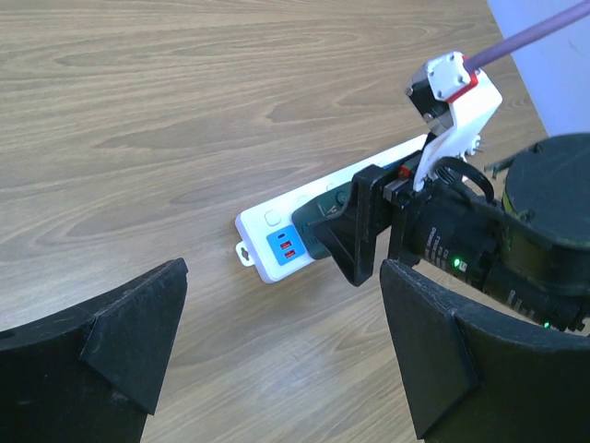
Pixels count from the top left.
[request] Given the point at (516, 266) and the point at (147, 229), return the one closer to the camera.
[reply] The point at (516, 266)
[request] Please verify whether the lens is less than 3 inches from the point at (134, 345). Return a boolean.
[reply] False
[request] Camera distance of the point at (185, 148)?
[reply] 15.1 inches
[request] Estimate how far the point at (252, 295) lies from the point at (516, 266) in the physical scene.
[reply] 10.1 inches
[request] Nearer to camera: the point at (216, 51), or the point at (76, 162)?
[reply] The point at (76, 162)
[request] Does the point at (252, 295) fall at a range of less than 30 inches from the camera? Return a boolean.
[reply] True
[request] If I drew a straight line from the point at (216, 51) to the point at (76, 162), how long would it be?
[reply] 8.1 inches
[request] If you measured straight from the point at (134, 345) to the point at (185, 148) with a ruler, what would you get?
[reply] 12.4 inches
